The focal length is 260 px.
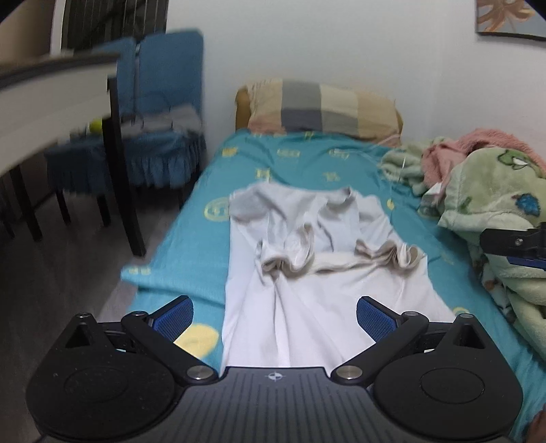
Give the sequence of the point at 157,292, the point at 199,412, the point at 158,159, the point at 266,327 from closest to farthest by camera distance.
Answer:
the point at 199,412, the point at 266,327, the point at 157,292, the point at 158,159

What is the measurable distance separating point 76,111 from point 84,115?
0.123ft

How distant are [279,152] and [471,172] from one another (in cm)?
57.5

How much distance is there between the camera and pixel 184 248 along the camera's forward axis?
416 millimetres

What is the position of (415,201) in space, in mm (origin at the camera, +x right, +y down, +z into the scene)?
(411, -112, 671)

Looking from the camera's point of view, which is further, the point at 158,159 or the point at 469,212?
the point at 158,159

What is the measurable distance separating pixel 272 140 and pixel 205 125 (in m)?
0.593

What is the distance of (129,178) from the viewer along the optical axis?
3.221 feet

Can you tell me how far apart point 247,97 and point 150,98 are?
21.01 inches

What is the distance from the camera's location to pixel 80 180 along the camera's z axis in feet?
2.918

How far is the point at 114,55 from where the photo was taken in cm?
47.1

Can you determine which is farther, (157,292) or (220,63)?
(220,63)

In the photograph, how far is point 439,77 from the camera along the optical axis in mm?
1039

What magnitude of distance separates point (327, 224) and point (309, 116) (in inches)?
28.00

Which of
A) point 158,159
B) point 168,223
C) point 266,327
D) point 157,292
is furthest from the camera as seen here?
point 168,223

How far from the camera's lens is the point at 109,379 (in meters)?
0.049

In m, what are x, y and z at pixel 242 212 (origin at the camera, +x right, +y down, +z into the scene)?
(-0.058, -0.048, 0.443)

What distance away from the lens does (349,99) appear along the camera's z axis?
39.64 inches

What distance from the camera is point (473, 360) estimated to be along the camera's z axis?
5.3 cm

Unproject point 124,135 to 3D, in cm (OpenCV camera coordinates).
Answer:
(-62.1, -43.0, 86.1)

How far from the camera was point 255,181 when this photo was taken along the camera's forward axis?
62.8 cm

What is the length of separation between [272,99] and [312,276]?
936 millimetres

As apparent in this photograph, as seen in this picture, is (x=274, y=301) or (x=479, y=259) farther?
(x=479, y=259)
